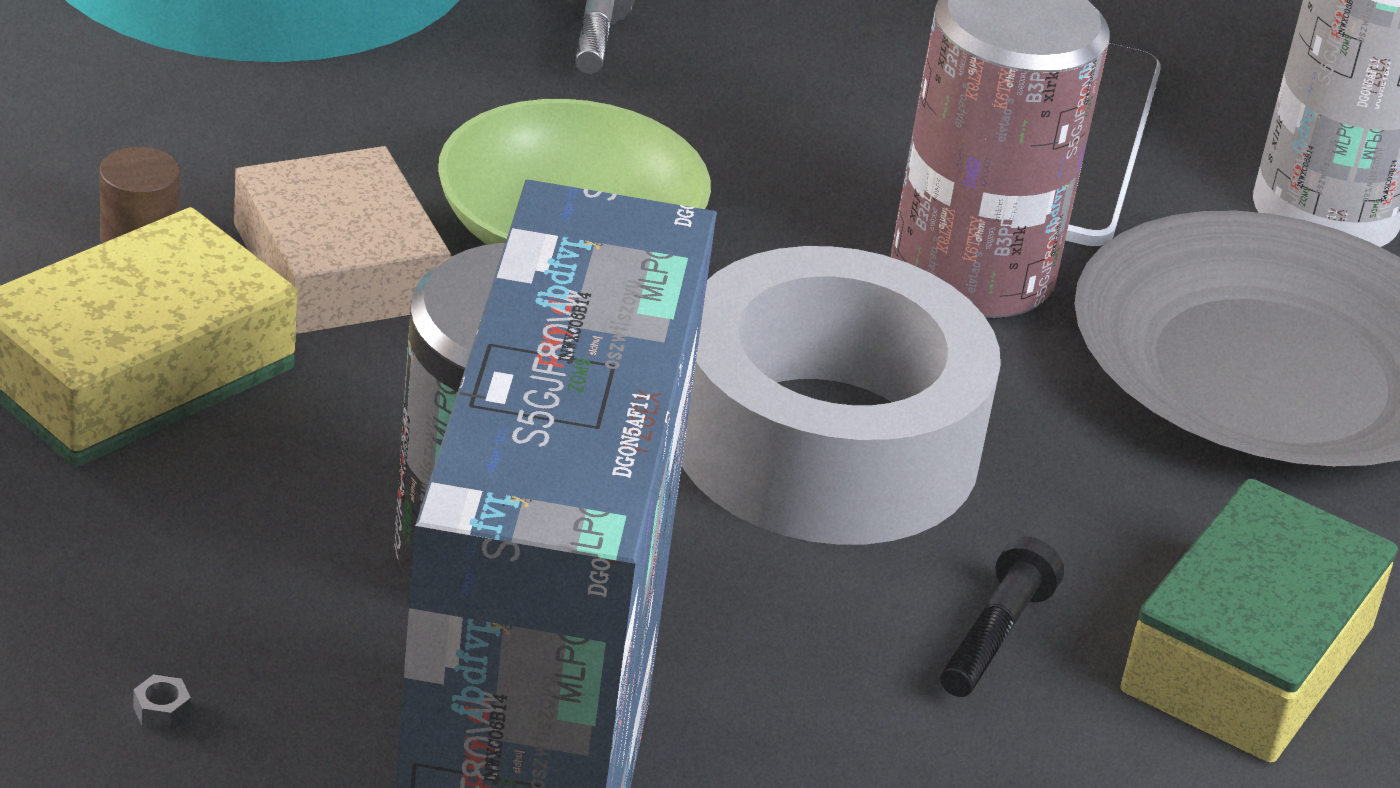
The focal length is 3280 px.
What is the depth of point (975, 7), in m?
1.224
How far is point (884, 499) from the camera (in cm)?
115.2
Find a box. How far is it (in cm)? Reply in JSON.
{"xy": [556, 500], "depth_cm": 85.0}
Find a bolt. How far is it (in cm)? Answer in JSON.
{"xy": [596, 29], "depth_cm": 137.5}
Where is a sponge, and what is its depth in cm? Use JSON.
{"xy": [140, 335], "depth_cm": 115.1}
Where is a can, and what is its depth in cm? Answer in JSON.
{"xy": [1000, 146], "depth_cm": 122.2}
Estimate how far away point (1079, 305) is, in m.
1.254
